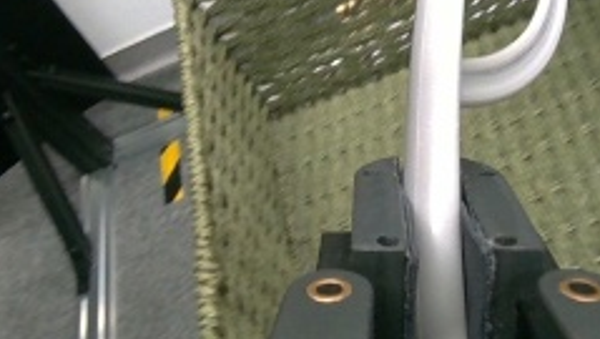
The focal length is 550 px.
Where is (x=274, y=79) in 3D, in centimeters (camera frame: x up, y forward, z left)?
(6.0, 36.4, 1.5)

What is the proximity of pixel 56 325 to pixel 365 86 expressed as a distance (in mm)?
1057

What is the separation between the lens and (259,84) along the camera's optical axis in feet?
1.201

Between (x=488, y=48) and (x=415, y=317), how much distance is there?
1.013 ft

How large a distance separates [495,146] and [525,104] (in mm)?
36

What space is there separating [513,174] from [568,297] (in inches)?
9.48

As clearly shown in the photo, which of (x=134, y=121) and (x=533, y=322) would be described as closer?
(x=533, y=322)

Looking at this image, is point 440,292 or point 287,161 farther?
point 287,161

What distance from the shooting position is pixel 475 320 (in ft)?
0.268

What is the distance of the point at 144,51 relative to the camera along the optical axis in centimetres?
152.9

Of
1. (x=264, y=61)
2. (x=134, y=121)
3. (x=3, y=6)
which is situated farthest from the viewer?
(x=134, y=121)

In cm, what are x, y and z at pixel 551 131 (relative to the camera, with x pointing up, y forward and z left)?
(2.2, 29.9, -14.5)

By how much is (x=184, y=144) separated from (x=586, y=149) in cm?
117.0

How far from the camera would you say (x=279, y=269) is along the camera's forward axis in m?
0.277

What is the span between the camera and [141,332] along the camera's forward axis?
3.642 ft

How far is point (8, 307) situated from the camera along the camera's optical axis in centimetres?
127.2

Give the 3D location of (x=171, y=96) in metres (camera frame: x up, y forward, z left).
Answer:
(0.171, 1.325, 0.293)

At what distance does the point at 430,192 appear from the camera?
92 millimetres

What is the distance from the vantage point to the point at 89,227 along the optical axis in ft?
4.343

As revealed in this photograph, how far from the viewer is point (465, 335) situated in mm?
84

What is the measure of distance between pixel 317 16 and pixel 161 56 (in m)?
1.283

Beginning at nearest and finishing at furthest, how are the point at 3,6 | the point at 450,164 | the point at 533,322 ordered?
the point at 533,322 < the point at 450,164 < the point at 3,6

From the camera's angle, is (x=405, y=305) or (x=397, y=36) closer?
(x=405, y=305)
